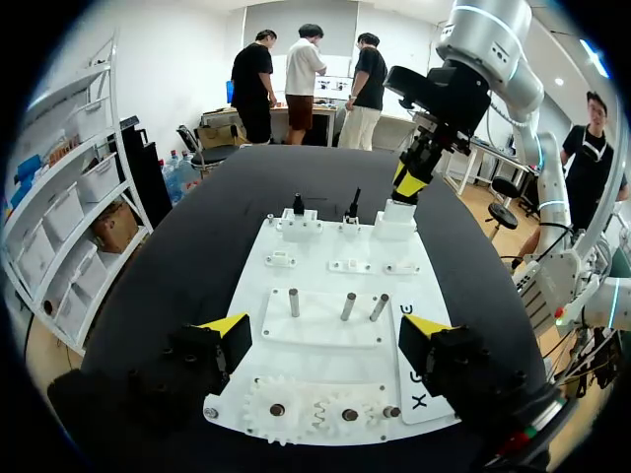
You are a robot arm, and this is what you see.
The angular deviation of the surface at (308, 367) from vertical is 90 deg.
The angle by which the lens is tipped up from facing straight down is 50 deg.
